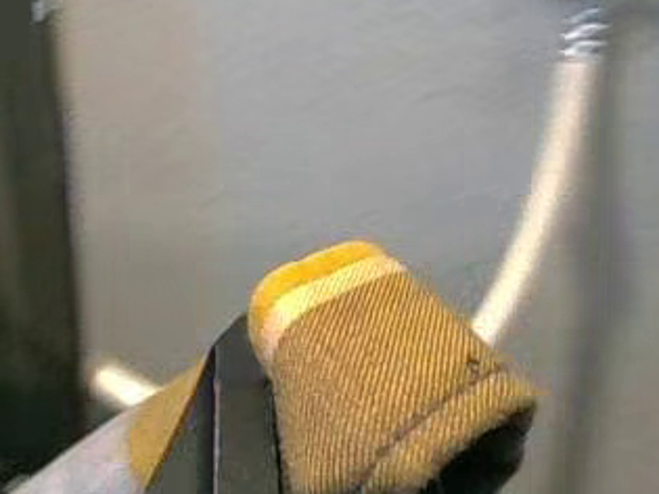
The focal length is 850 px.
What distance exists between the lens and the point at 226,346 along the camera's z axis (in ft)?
0.293

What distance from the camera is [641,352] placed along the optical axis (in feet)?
1.621

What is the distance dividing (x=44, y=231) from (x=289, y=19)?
17.8cm

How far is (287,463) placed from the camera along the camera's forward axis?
7.9 centimetres

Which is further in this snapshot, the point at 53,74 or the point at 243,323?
the point at 53,74

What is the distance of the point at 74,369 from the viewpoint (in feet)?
1.317

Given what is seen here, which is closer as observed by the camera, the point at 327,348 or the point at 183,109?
the point at 327,348

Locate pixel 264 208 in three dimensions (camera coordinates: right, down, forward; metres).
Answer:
(-0.038, -0.023, 0.486)

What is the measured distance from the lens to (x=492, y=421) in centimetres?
7.7

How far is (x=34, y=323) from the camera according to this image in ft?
1.243

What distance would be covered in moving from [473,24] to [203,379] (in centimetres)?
39.7

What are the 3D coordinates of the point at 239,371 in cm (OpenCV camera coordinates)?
(-0.9, 1.3, 8.6)

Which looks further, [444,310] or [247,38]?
[247,38]

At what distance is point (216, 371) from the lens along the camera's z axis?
0.282 feet

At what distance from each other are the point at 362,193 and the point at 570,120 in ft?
0.408

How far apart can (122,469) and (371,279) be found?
0.048 meters

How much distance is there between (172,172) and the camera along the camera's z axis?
0.479 m

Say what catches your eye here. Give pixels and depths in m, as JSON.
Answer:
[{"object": "shirt", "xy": [375, 386], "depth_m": 0.077}]
